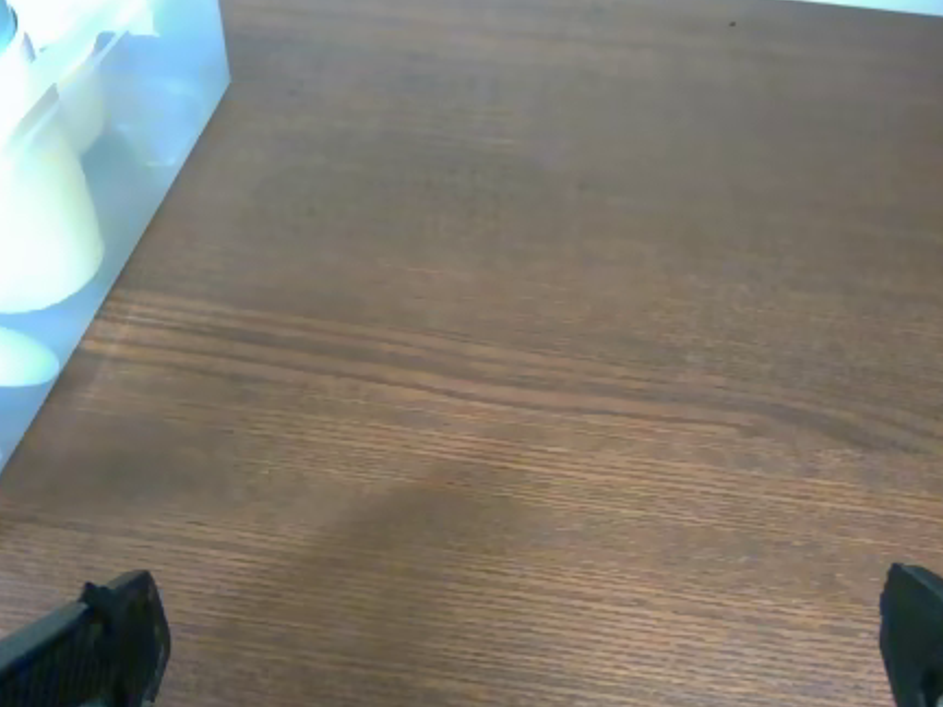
[INFO] fingertip distance (the container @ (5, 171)): 219 millimeters
